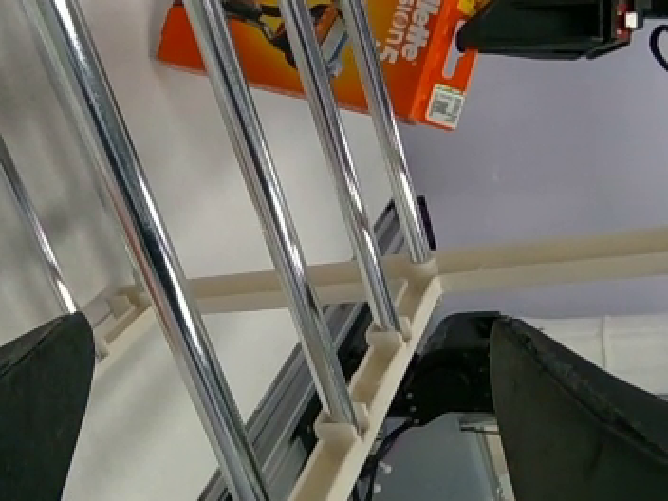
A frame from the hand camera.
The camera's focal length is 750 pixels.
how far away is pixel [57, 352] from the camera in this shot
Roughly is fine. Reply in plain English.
From the viewpoint of this photo, pixel [57, 352] is 13 centimetres away.
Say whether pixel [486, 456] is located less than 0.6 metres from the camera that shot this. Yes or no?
No
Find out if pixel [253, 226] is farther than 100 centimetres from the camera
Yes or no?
No
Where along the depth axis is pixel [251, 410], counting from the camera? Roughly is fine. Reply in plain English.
The distance from the camera to pixel [251, 410] is 54 centimetres.
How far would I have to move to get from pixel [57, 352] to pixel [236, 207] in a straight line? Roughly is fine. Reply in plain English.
The straight-line distance between pixel [57, 352] and pixel [236, 207] is 43 centimetres.
